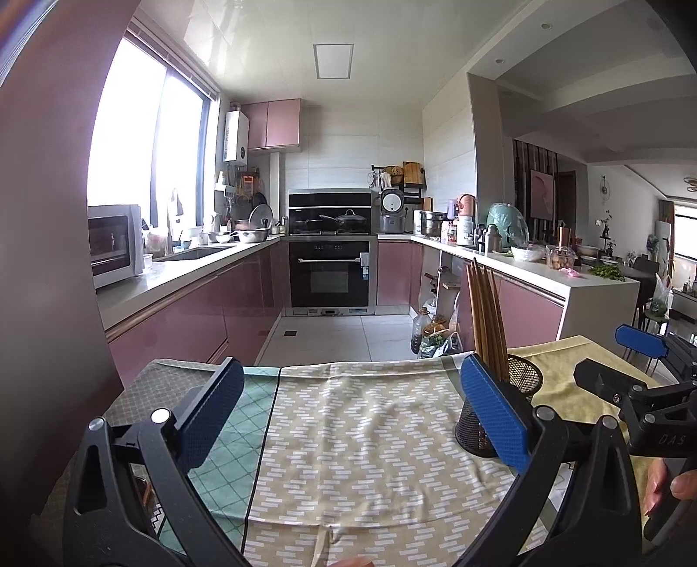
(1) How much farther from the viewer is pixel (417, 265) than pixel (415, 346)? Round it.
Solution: 51 cm
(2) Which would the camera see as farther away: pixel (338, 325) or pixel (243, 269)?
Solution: pixel (338, 325)
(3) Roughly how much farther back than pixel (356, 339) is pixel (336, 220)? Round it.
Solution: 44 cm
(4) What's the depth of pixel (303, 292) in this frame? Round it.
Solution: 259 cm
